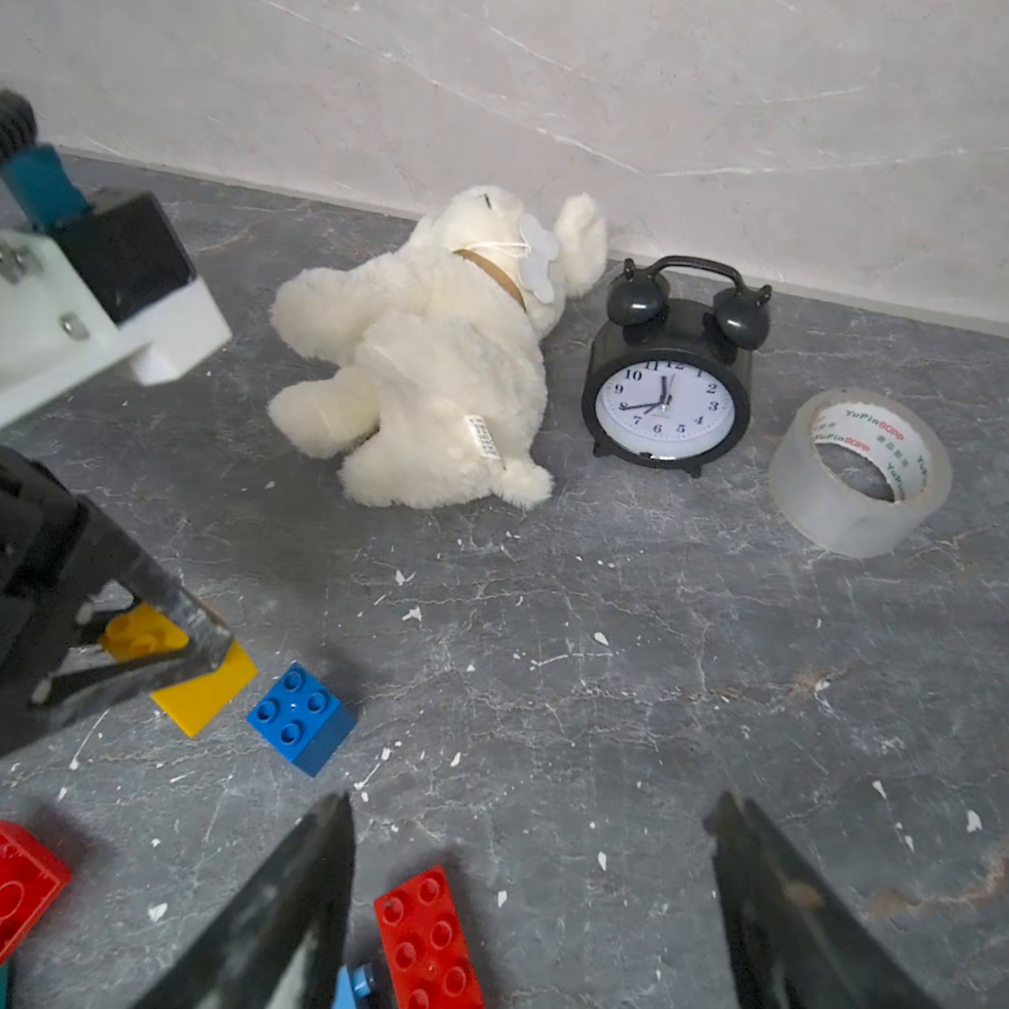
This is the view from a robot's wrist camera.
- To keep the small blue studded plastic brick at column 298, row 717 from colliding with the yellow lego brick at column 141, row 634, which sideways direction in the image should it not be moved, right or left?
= left
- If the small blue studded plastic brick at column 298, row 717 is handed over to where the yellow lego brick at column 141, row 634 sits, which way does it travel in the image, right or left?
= left
